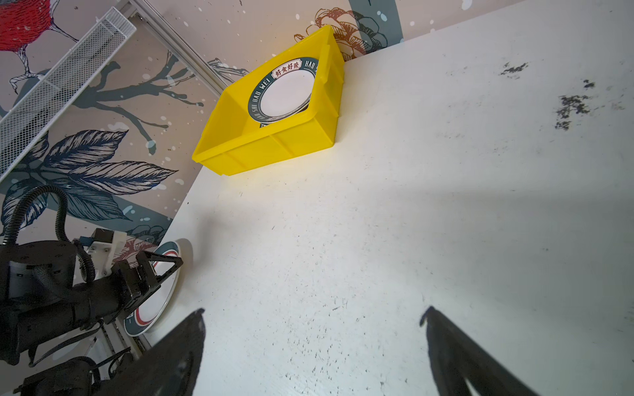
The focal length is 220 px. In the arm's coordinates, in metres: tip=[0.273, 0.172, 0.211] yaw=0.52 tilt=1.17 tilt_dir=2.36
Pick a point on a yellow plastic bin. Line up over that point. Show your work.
Yellow plastic bin: at (238, 146)
Spot straight below the gripper: (416, 346)
Gap right in the picture ≈ -0.246 m
Gap up in the picture ≈ 0.332 m
Picture right, in the arm's axes = (cos(yaw), sin(yaw)) = (cos(0.52), sin(0.52)) = (0.868, 0.497)
Picture up, in the arm's axes = (-sin(yaw), cos(yaw)) = (-0.497, 0.868)
Move = gap right * picture right + gap up * picture up = -0.246 * (0.868, 0.497) + 0.332 * (-0.497, 0.868) = (-0.379, 0.166) m
Goal = tip + move = (0.273, 0.172) + (-0.379, 0.166) = (-0.106, 0.338) m
Length of the move = sqrt((-0.379)^2 + 0.166^2) = 0.414 m
Lined up to begin with (within 0.02 m)? 0.414 >= 0.02, so no
